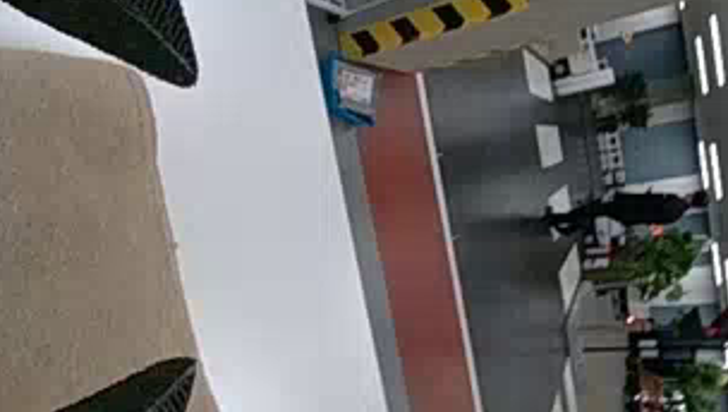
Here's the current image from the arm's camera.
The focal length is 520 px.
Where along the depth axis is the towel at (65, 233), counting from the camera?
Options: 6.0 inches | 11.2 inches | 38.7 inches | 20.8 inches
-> 11.2 inches
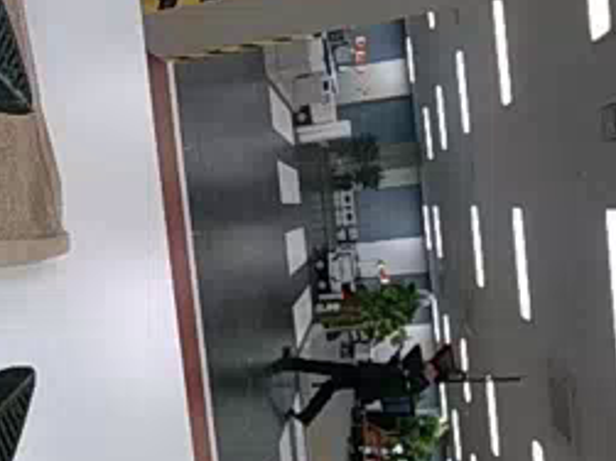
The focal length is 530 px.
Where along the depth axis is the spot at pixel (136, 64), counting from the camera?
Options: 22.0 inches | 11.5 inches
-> 22.0 inches
